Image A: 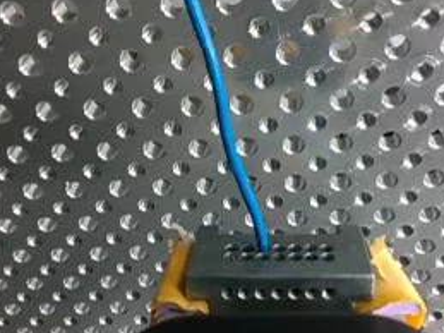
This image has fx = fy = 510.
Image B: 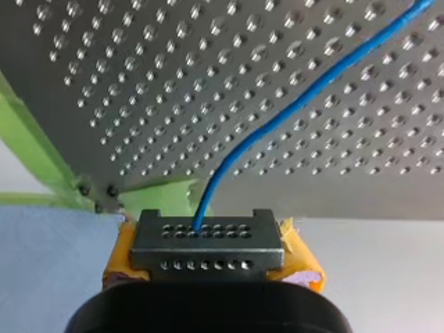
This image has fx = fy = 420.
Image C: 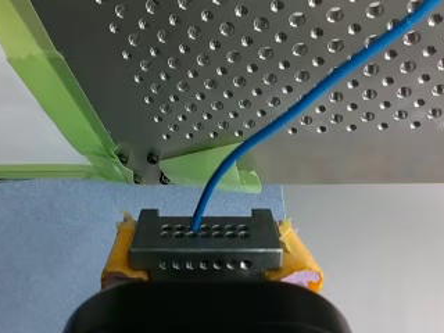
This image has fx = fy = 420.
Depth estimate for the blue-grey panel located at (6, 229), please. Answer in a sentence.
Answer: The blue-grey panel located at (6, 229) is at a depth of 0.495 metres.
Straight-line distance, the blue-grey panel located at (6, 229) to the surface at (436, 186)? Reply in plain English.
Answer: Straight-line distance, the blue-grey panel located at (6, 229) to the surface at (436, 186): 0.464 metres.
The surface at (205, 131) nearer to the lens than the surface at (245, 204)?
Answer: Yes.
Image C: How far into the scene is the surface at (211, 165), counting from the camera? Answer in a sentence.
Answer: By my estimate, the surface at (211, 165) is 0.351 metres from the camera.
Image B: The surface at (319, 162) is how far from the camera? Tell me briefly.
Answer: The surface at (319, 162) is at a depth of 0.318 metres.
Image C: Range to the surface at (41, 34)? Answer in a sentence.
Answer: From the lens, the surface at (41, 34) is about 0.275 metres away.
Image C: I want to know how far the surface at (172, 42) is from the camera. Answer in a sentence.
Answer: The surface at (172, 42) appears at a camera distance of 0.266 metres.
